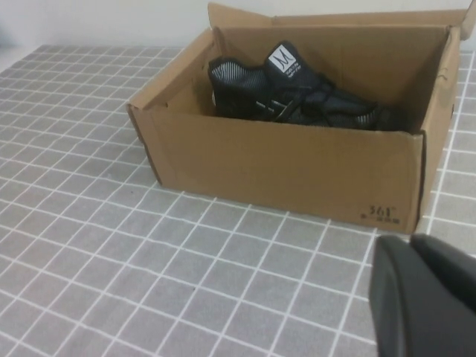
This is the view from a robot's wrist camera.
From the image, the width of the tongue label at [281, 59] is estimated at 3 centimeters.
